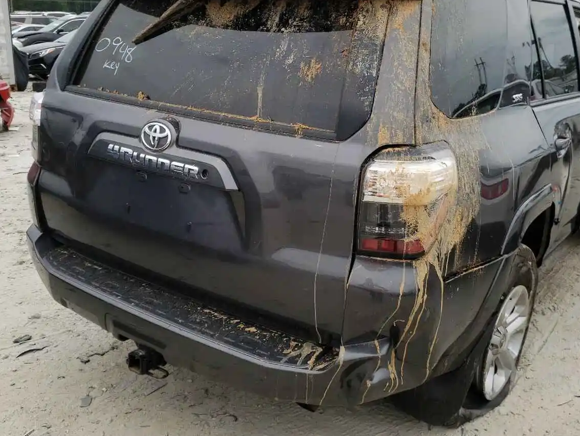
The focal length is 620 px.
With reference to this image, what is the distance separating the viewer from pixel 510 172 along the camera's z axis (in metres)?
2.38

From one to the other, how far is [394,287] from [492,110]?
940 millimetres

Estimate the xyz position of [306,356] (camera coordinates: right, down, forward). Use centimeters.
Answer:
(6, 45, 206)

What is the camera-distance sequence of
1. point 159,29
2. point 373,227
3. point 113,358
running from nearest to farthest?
point 373,227 < point 159,29 < point 113,358

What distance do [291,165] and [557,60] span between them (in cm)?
209

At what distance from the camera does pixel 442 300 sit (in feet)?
6.74

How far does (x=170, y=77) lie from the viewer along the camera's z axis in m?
2.39

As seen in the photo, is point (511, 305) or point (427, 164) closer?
point (427, 164)

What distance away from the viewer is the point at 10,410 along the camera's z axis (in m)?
2.86

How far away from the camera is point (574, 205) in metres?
3.56

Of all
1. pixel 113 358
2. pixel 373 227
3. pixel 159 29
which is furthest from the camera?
pixel 113 358

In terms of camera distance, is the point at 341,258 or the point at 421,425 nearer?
the point at 341,258

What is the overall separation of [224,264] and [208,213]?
0.18 m

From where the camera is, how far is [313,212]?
1984 millimetres

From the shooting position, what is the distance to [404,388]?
2.12 m

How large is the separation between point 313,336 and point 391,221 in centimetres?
48

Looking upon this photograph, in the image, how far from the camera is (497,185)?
89.8 inches

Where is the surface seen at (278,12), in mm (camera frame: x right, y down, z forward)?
(-40, -733, 2182)

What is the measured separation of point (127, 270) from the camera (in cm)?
253

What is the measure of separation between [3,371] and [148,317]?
1313mm

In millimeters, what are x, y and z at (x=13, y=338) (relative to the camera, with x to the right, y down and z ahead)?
(-1502, 650, 3461)

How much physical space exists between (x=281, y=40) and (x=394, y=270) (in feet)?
2.93

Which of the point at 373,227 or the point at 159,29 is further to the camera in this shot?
the point at 159,29
